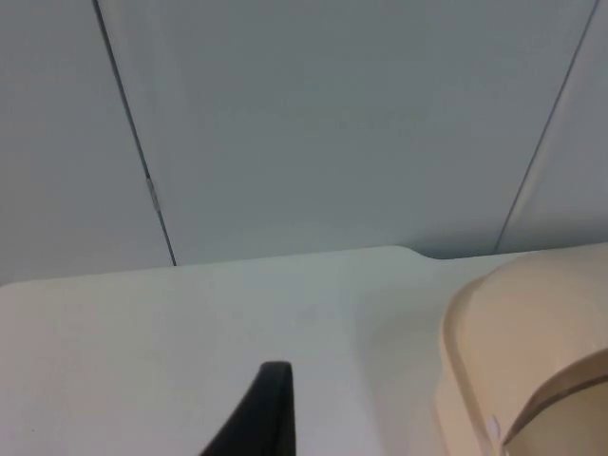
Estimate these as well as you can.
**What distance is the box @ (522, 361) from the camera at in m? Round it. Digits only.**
0.38

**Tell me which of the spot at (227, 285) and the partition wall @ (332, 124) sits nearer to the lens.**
partition wall @ (332, 124)

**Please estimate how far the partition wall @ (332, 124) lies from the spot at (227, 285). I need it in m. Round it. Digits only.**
0.24

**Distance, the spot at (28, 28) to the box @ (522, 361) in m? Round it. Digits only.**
0.42

